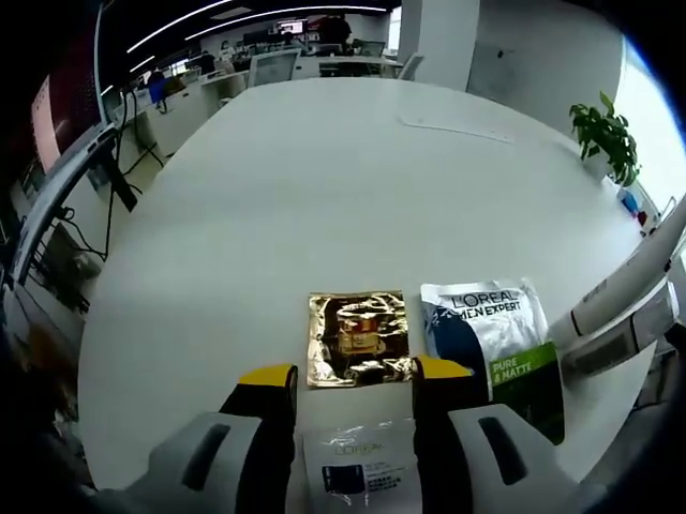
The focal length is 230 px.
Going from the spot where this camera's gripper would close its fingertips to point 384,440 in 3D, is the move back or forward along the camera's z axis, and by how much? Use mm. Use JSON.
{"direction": "back", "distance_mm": 26}

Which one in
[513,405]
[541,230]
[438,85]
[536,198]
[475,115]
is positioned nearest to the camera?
[513,405]

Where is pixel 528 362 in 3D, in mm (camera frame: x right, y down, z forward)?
(135, 79, 114)

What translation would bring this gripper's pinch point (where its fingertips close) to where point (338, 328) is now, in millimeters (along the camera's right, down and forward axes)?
(-3, -4, 18)

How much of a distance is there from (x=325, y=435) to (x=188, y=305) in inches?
5.49

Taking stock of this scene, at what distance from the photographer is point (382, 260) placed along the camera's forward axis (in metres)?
0.17

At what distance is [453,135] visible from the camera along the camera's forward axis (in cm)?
34.4

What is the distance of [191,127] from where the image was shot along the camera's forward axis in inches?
65.78

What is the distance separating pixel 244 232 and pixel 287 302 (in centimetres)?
8.4

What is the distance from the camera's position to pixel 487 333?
13.1cm

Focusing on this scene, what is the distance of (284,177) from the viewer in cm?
24.2

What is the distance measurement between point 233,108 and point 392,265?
2.059 feet

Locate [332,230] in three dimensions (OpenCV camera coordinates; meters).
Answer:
(-0.012, -0.022, 0.192)

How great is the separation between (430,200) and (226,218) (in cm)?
20.8

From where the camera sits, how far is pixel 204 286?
0.517ft

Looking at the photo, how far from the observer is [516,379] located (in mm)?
108

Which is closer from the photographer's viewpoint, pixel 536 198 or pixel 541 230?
pixel 541 230

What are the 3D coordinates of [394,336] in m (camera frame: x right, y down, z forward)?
(0.031, 0.052, 0.138)

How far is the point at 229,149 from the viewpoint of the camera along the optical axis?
0.989ft

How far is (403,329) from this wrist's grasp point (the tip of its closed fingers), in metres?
0.04

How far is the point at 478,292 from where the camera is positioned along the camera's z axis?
0.15 meters

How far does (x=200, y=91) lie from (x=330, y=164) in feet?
7.46

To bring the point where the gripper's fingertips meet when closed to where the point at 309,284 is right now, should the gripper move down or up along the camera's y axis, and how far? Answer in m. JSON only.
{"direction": "up", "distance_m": 0.030}

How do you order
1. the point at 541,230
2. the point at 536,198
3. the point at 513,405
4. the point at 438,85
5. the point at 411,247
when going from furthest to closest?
1. the point at 438,85
2. the point at 536,198
3. the point at 541,230
4. the point at 411,247
5. the point at 513,405

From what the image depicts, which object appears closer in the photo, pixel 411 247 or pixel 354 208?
pixel 411 247

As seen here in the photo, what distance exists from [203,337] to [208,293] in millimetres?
37
